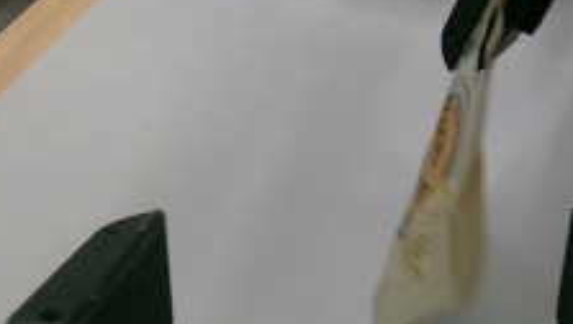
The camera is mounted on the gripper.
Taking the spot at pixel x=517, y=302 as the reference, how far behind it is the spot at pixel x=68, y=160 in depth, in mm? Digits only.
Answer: 112
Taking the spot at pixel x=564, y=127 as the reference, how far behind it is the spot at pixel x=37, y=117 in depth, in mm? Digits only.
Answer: 83
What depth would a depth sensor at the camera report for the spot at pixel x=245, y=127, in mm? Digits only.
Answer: 360
